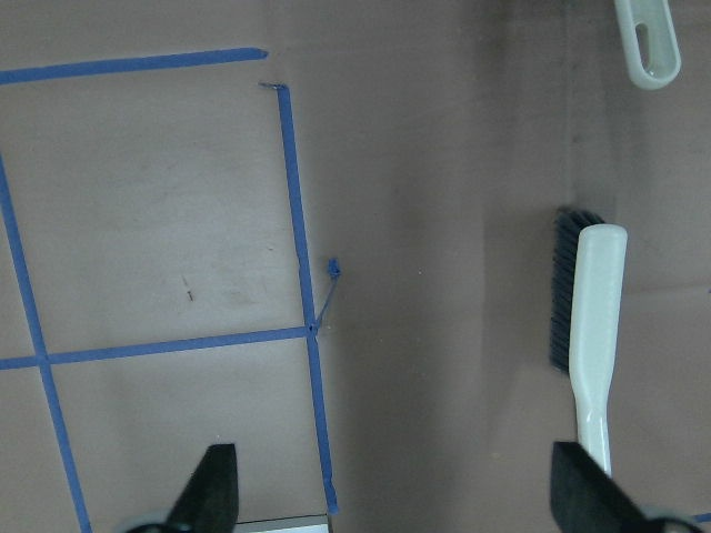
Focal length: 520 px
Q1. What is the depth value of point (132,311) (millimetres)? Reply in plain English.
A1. The camera is separated from point (132,311) by 457 millimetres.

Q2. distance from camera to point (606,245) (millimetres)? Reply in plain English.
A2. Relative to the camera, point (606,245) sits at a depth of 410 millimetres.

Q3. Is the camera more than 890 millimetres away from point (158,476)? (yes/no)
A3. No

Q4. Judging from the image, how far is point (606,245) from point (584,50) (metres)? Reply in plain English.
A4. Taking depth into account, point (606,245) and point (584,50) are 0.166 metres apart.

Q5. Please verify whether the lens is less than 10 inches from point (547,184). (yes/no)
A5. No

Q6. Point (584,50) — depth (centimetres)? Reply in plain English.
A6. Along the camera's viewing axis, point (584,50) is 43.0 centimetres out.

